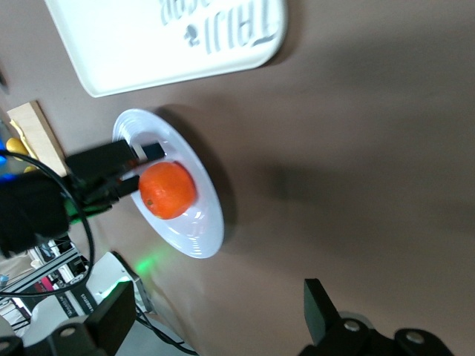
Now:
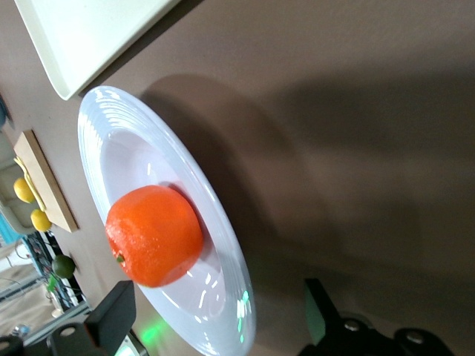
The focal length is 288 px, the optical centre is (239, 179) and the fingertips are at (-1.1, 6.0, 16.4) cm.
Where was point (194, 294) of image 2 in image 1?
[187, 224]
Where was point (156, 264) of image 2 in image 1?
[170, 205]
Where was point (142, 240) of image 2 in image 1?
[163, 193]
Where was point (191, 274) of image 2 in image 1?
[186, 213]
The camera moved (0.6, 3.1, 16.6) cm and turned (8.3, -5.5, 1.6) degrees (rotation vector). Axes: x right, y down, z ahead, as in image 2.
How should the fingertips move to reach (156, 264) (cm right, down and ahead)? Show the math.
Same point in image 1: (170, 205)
Lens distortion: small
Corrected for the turn = (170, 205) rotated by (-8.3, 5.5, -1.6) degrees = (199, 249)
Shift in x = 199 - 156 = 43 px
Pixels from centre = 199 - 239 = -40 px
Depth = (focal length · move right - pixels from centre · move ahead) / shift = (288 · 0.6 - (-40) · 16.6) / 43 = (172.8 - (-664)) / 43 = 836.8 / 43 = 19.5 cm
Right of the camera = (x - centre x) · depth / focal length = (156 - 239) · 19.5 / 288 = -5.6 cm
Down from the camera = (y - centre y) · depth / focal length = (264 - 179) · 19.5 / 288 = 5.8 cm
From the fingertips = (right, down, depth) - fingertips = (-5.6, 5.8, 19.5) - (-1.1, 6.0, 16.4) = (-4.5, -0.2, 3.1) cm
Between the fingers? no
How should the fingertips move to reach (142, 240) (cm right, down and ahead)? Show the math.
Same point in image 1: (163, 193)
Lens distortion: small
Corrected for the turn = (163, 193) rotated by (-8.3, 5.5, -1.6) degrees = (192, 236)
Shift in x = 192 - 142 = 50 px
Pixels from centre = 192 - 239 = -47 px
Depth = (focal length · move right - pixels from centre · move ahead) / shift = (288 · 0.6 - (-47) · 16.6) / 50 = (172.8 - (-780.2)) / 50 = 953 / 50 = 19.1 cm
Right of the camera = (x - centre x) · depth / focal length = (142 - 239) · 19.1 / 288 = -6.4 cm
Down from the camera = (y - centre y) · depth / focal length = (240 - 179) · 19.1 / 288 = 4.0 cm
From the fingertips = (right, down, depth) - fingertips = (-6.4, 4.0, 19.1) - (-1.1, 6.0, 16.4) = (-5.3, -2.0, 2.7) cm
Between the fingers? no
